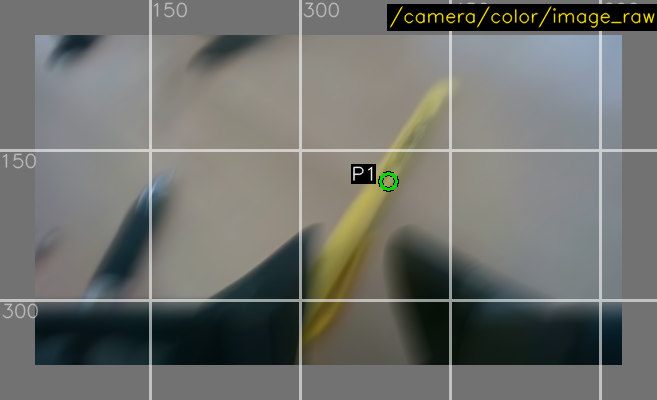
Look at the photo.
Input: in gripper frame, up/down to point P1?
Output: 19 mm up
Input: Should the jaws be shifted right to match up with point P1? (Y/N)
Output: Y
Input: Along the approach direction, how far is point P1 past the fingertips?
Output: Around 27 mm
